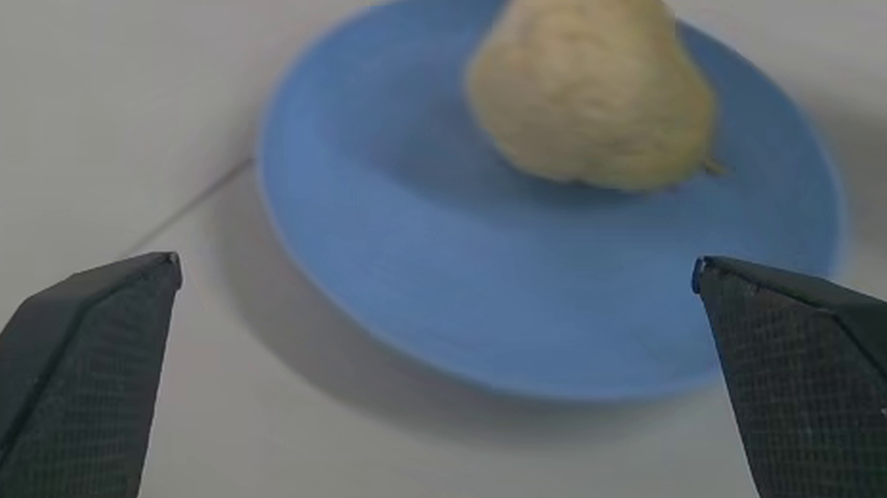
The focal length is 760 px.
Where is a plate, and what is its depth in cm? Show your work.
Position in the image: (529, 287)
Edges: (263, 133), (835, 264)
Size in pixels = √((835 − 263)² + (264 − 133)²) = 587 px
Actual size ≈ 18.0 cm
Distance = focal length × actual size ÷ size in pixels = 760 × 18.0 ÷ 587 = 23.3 cm
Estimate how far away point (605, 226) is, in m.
0.243
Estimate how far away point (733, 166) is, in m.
0.257
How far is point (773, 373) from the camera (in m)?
0.083
